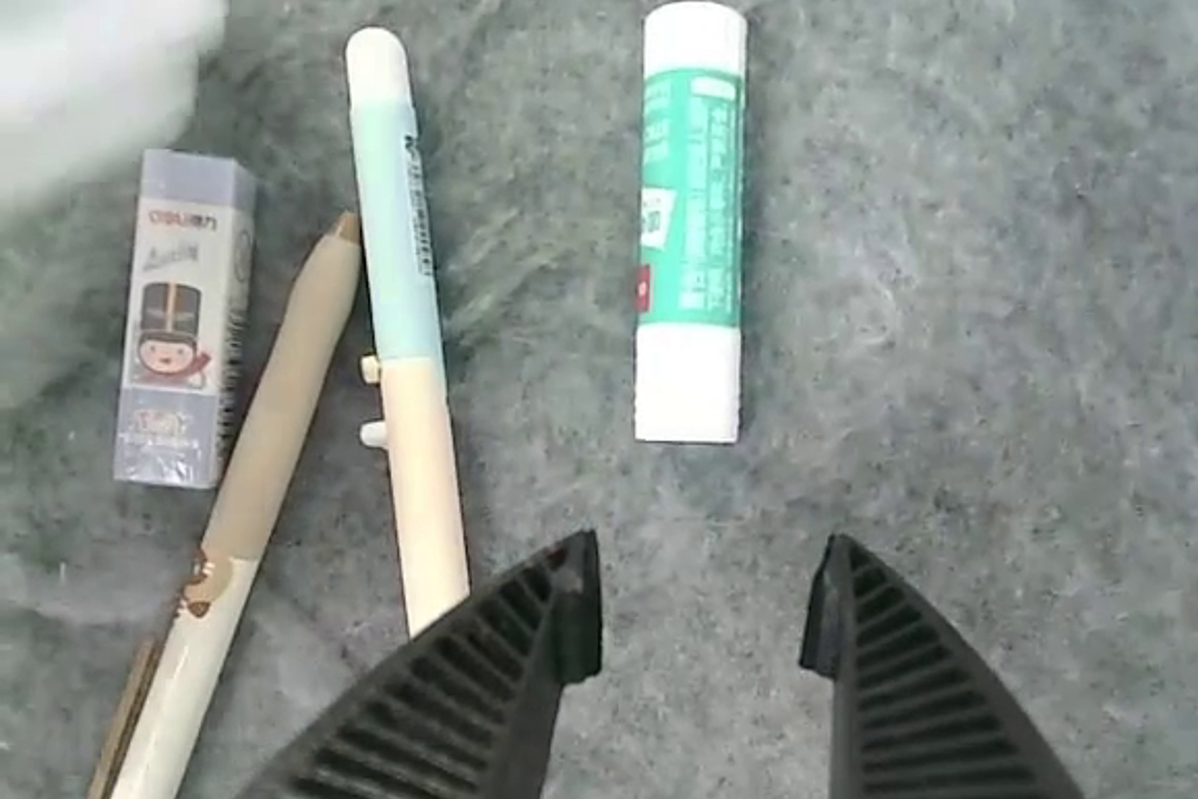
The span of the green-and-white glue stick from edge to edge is 20 millimetres.
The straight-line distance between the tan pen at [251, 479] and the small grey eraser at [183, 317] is 32 millimetres.
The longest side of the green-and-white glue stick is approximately 85 millimetres.
